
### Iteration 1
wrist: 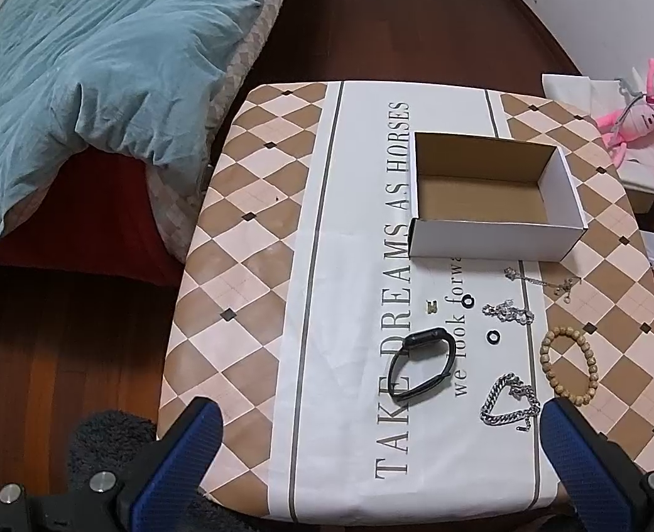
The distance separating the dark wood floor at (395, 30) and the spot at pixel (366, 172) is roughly 138 cm.
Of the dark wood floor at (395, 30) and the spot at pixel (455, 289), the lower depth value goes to the spot at pixel (455, 289).
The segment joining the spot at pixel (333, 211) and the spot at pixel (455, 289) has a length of 16 cm.
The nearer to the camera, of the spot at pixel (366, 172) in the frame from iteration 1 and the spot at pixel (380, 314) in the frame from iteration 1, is the spot at pixel (380, 314) in the frame from iteration 1.
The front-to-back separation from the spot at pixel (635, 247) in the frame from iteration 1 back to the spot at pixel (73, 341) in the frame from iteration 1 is 52 cm.

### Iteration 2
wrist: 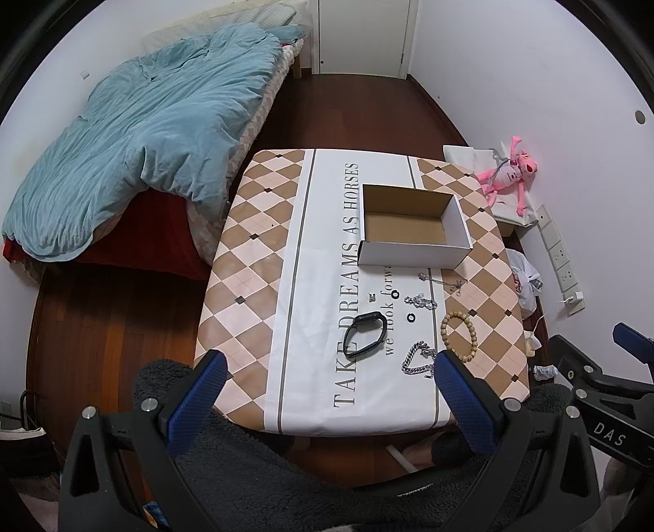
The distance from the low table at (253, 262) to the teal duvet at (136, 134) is 42 cm.
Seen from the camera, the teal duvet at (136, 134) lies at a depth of 36 cm.
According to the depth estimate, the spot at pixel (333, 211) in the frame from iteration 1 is 44 cm from the camera.

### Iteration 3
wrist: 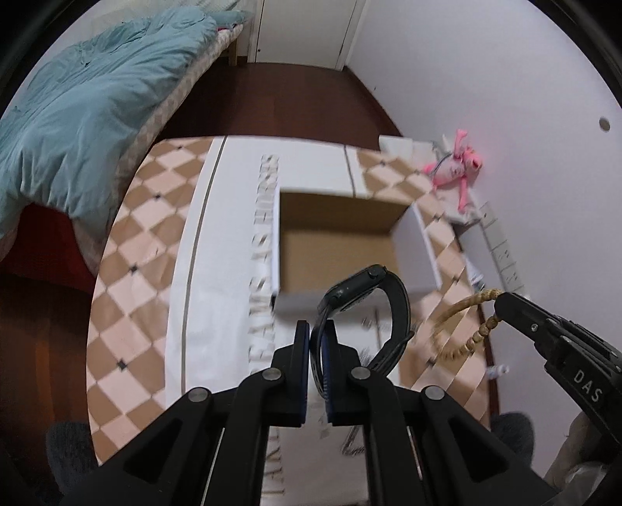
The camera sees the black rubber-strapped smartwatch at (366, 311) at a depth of 29 cm.

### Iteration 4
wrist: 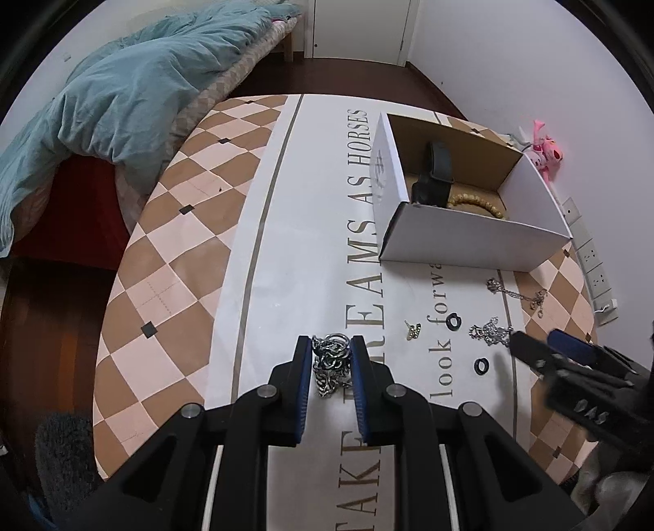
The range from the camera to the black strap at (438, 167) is 19 cm.
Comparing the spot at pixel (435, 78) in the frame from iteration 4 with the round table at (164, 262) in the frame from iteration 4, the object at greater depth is the spot at pixel (435, 78) in the frame from iteration 4.
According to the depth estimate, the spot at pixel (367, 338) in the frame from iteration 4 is 17 cm from the camera.
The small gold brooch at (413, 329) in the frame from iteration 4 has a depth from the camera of 18 cm.
